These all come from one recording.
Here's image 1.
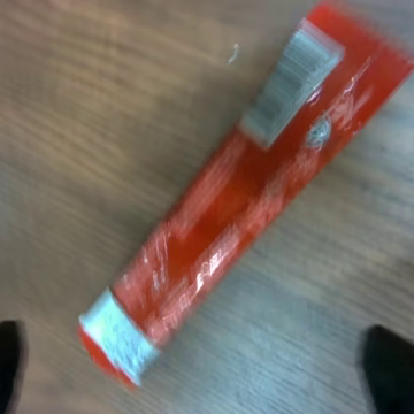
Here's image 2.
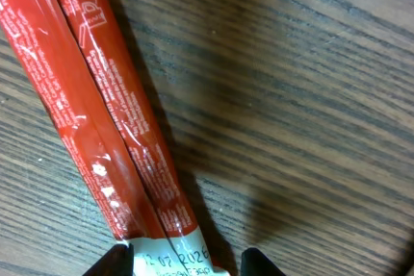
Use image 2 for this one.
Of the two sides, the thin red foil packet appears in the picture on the left.
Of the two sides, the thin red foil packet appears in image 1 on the right.
